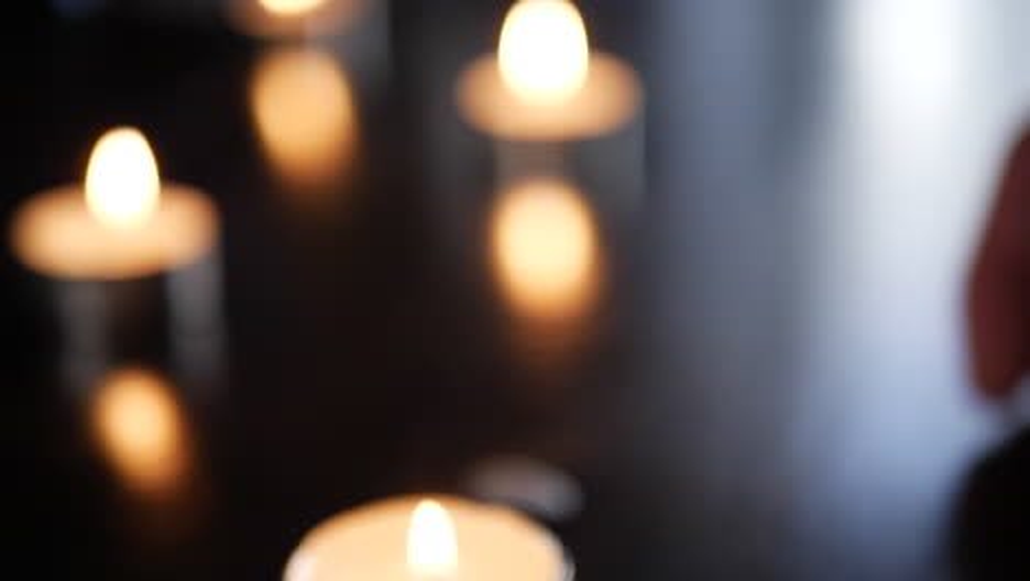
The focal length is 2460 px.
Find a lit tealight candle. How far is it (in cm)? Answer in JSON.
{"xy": [115, 218], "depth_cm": 45.8}
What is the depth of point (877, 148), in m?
0.501
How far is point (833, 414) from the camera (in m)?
0.414
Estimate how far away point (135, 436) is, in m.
0.415
